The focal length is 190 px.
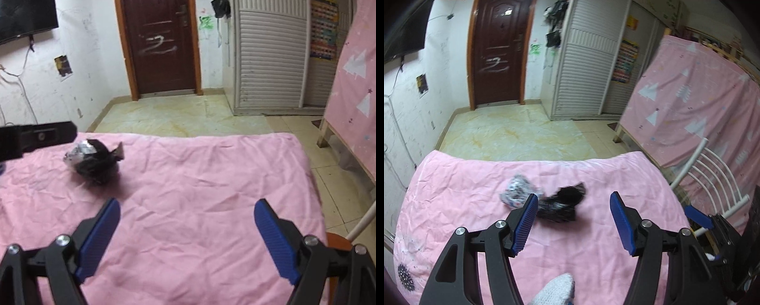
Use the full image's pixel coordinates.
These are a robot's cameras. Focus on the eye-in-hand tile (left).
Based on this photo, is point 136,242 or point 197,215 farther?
point 197,215

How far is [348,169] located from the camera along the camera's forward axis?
1.110 meters

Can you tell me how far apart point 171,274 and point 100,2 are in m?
2.547

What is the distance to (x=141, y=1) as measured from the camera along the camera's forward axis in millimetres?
1674

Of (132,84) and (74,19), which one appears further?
(132,84)

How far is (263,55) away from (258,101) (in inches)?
18.39

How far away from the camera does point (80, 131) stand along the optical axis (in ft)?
5.414

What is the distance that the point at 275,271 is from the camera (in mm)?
131

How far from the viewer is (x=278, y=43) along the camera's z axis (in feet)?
4.581

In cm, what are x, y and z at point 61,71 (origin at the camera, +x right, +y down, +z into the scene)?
(-108.3, -69.5, 130.7)

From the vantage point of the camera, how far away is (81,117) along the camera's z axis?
1.674 metres

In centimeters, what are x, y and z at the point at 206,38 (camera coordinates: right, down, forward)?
(21.7, -129.7, 193.6)

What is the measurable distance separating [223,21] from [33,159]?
6.254 ft

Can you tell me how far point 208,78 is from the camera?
225.7cm

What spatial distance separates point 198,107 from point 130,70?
3.145 ft

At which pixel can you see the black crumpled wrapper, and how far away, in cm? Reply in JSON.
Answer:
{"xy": [98, 164], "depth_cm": 20.9}

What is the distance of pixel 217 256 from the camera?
154mm
